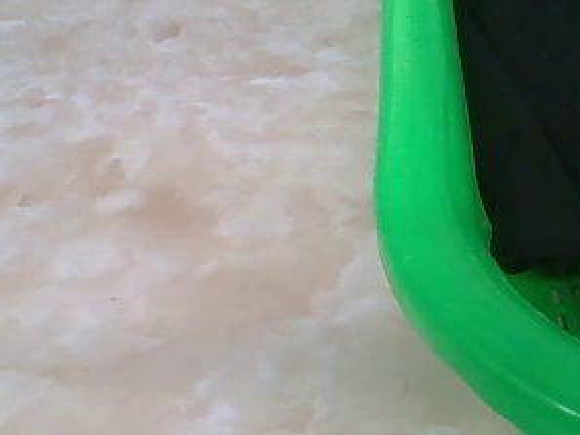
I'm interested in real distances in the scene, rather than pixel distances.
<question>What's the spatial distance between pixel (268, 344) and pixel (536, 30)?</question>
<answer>Looks like 119 millimetres.</answer>
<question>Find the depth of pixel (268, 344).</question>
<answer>That's 235 millimetres.</answer>
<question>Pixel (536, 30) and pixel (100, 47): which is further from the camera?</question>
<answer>Pixel (100, 47) is more distant.</answer>
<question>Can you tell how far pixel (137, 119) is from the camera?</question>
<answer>Somewhere near 340 millimetres.</answer>
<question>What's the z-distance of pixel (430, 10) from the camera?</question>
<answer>The depth is 176 millimetres.</answer>
